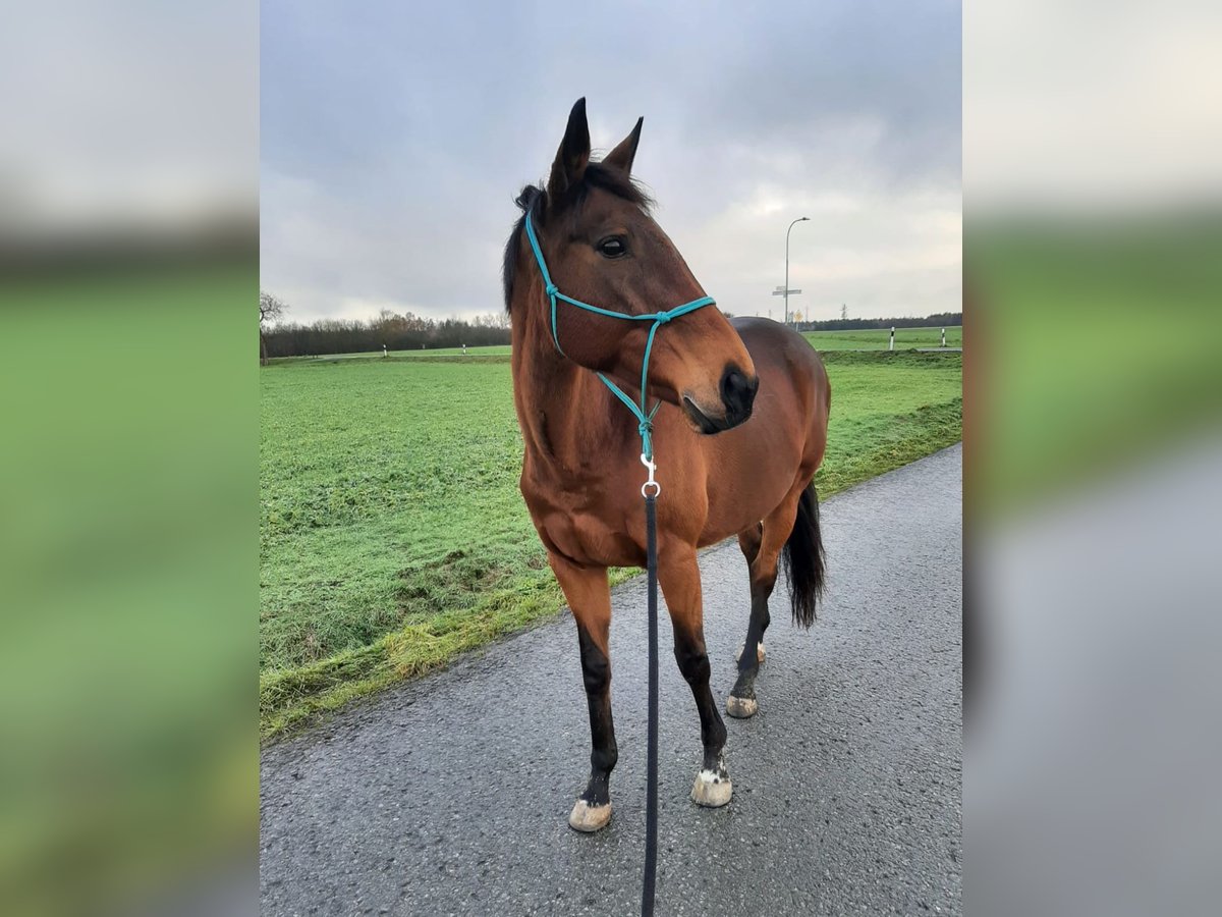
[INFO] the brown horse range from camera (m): 2.24
